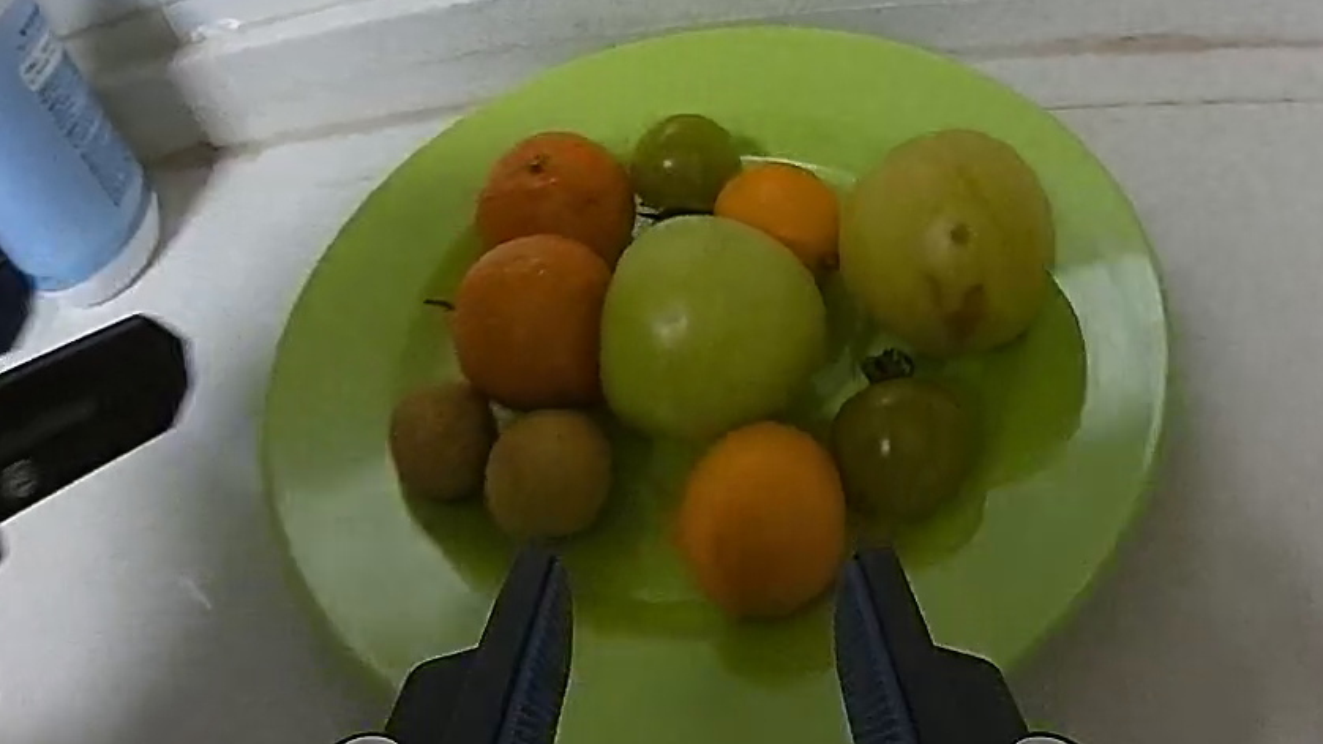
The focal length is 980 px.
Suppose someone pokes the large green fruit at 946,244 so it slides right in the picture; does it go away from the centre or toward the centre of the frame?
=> away from the centre
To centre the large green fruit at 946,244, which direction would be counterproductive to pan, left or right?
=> left
